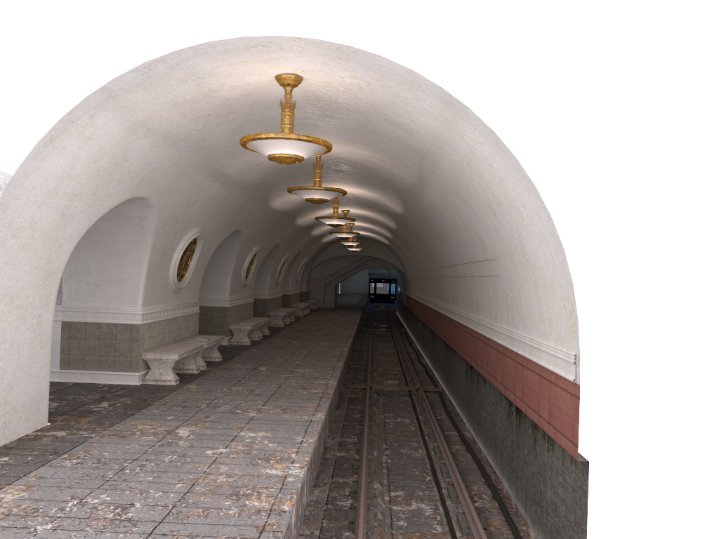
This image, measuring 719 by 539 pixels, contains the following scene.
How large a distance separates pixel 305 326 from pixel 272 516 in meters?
17.8

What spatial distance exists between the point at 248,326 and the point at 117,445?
9545 mm

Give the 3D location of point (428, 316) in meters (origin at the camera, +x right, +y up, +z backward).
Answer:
(2.32, -1.59, -20.84)

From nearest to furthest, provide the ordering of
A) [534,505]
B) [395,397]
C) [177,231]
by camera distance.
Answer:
[534,505] < [177,231] < [395,397]

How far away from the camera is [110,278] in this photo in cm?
1000

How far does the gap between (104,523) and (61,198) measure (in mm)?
3626

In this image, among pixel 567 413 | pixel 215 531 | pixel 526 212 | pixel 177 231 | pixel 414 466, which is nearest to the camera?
pixel 215 531

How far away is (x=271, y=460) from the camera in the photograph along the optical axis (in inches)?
243

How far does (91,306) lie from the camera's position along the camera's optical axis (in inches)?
394

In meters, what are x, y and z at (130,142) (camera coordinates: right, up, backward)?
(-2.59, 1.44, -7.06)

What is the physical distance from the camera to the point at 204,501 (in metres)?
5.02

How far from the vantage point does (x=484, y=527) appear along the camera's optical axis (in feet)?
23.3

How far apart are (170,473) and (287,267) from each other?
73.2 feet

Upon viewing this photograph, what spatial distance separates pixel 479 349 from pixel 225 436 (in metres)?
5.23

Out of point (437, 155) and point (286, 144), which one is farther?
point (437, 155)

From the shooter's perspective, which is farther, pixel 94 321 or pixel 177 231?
pixel 177 231

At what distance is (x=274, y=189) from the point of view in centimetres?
1348

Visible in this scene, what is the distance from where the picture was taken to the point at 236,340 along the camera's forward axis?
16101 mm

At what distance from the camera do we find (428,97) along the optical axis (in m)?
6.06

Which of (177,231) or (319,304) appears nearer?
(177,231)

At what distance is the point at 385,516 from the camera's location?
7.83m

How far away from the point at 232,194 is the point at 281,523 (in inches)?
321

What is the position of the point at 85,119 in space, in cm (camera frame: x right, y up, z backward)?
(-263, 144, -598)
